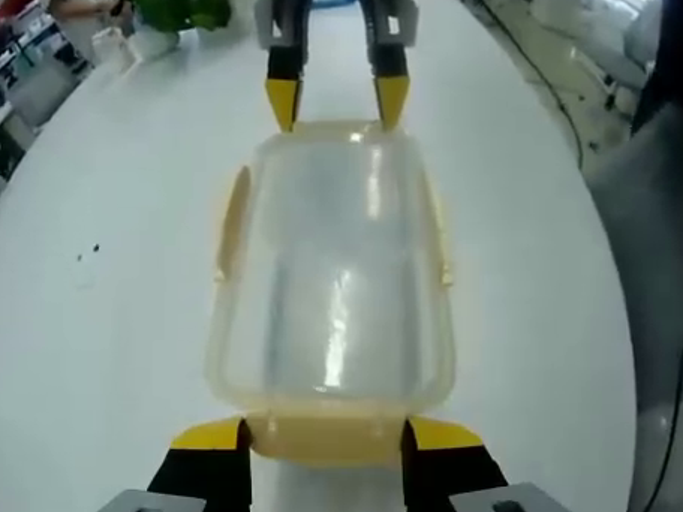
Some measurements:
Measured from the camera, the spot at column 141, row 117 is 43.0 centimeters away.
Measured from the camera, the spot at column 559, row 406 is 19.1 centimeters away.
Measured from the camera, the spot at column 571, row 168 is 30.2 centimeters away.
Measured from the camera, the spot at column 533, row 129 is 33.4 centimeters away.
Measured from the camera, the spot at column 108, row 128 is 44.2 centimeters away.
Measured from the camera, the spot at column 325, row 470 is 18.8 centimeters away.
